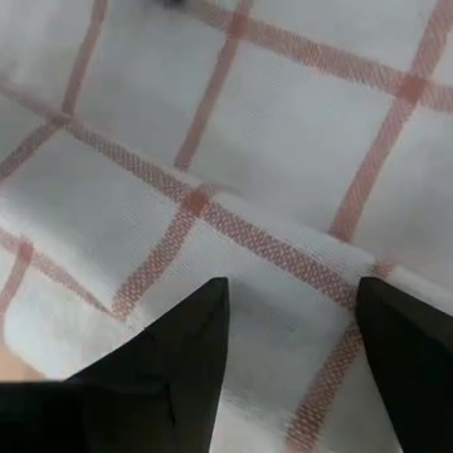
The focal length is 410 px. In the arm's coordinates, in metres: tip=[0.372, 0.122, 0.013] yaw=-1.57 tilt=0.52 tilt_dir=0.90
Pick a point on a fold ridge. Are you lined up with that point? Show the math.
Fold ridge: at (276, 246)
Going straight down, the gripper lands at: (302, 295)
Error right in the image: about -0.009 m
Error up in the image: about 0.013 m
Image right, in the arm's axes = (cos(yaw), sin(yaw)) = (cos(-1.57), sin(-1.57)) = (0.001, -1.000)
Image up, in the arm's axes = (-sin(yaw), cos(yaw)) = (1.000, 0.001)
Move = error right * image right + error up * image up = -0.009 * (0.001, -1.000) + 0.013 * (1.000, 0.001) = (0.013, 0.009) m
New position = tip + move = (0.372, 0.122) + (0.013, 0.009) = (0.385, 0.131) m
Length of the move = sqrt(0.013^2 + 0.009^2) = 0.016 m
Lined up (within 0.02 m)? 0.016 < 0.02, so yes
